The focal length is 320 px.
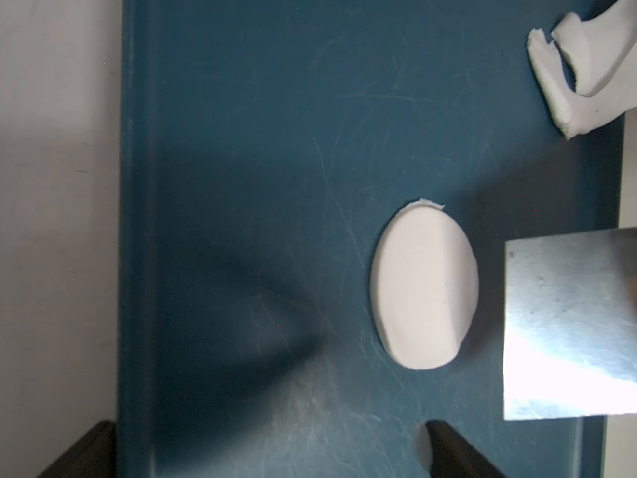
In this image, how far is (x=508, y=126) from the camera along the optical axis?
0.573 ft

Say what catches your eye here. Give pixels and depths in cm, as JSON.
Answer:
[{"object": "steel scraper", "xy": [620, 316], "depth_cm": 13.4}]

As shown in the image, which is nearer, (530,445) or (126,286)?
(126,286)

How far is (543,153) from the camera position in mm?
191

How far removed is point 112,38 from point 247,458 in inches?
5.14

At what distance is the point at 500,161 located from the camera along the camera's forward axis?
0.564ft

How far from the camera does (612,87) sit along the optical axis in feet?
0.69

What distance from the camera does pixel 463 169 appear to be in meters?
0.16

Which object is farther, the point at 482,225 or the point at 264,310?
the point at 482,225

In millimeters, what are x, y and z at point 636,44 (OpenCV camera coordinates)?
(175, -101, 210)

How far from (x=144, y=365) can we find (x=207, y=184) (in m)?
0.05

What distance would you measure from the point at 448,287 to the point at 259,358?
89 millimetres

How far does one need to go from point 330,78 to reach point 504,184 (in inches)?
4.14

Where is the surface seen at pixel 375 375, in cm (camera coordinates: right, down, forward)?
(2.2, 5.2, 13.4)

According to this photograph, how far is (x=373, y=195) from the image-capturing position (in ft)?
0.43

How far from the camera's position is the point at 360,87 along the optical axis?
0.418 feet

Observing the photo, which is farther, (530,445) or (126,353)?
(530,445)

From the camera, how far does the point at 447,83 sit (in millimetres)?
152
